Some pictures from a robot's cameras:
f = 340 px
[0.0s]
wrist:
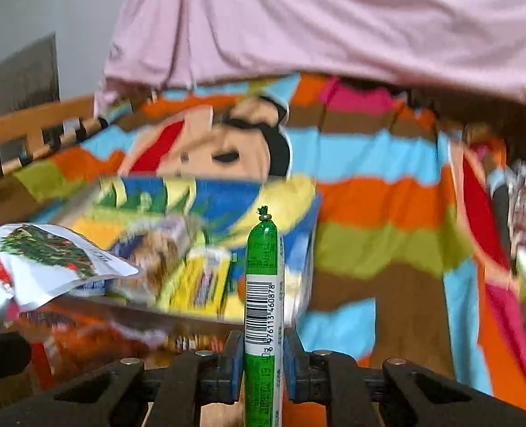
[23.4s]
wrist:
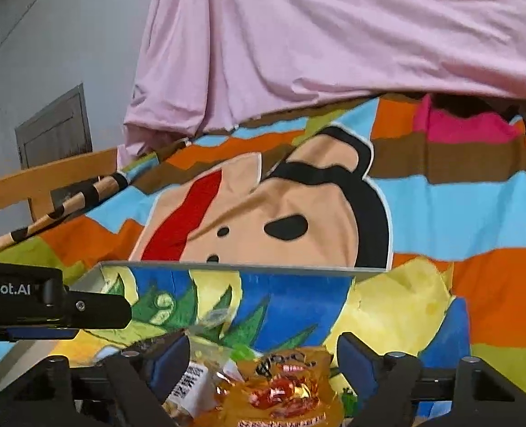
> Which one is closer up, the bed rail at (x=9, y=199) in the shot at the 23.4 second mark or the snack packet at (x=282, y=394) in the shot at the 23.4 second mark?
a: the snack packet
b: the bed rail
a
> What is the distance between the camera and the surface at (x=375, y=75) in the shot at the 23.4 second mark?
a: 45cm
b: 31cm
a
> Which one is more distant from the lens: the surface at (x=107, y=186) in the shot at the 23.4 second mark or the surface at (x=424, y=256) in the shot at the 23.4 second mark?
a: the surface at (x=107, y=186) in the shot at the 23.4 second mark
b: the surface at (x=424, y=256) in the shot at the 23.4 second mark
a
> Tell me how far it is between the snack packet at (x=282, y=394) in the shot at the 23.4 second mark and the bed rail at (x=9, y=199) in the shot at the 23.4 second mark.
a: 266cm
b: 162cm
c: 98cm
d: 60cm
d
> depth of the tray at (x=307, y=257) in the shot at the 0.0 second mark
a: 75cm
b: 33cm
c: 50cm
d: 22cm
b
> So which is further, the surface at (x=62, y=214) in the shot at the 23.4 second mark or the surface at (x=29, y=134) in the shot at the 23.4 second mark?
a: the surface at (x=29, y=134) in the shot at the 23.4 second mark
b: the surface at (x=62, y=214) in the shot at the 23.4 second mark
a
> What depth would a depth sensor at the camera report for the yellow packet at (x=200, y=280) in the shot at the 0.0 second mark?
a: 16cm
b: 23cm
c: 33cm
c
